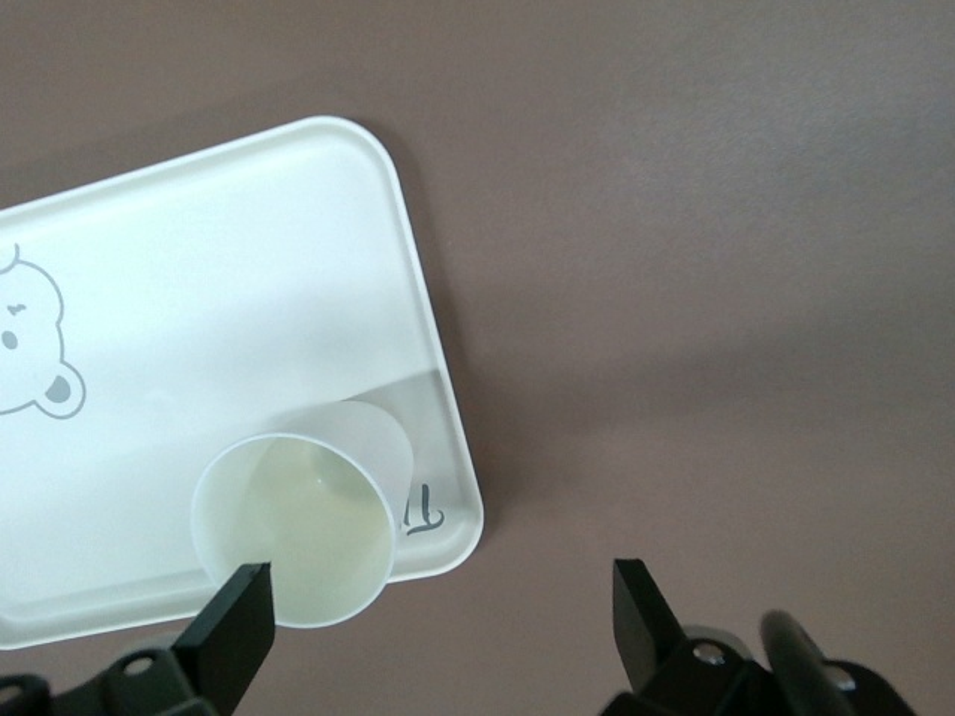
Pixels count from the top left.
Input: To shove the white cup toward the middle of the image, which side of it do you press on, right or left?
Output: left
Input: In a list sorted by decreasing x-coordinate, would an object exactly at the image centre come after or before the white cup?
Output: before
